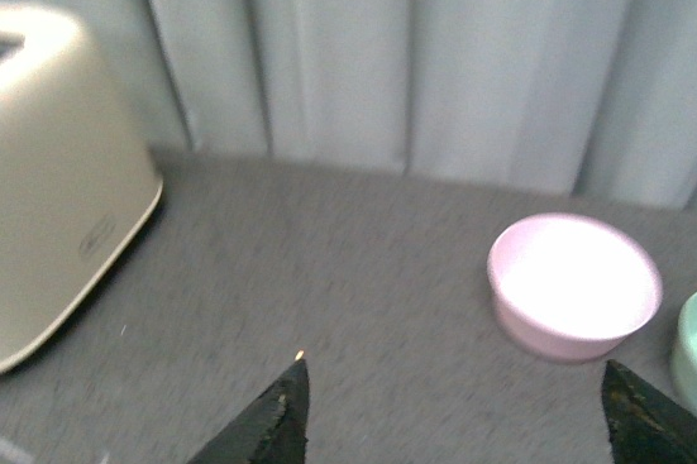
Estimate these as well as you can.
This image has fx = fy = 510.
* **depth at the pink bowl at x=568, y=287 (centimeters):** 40.6
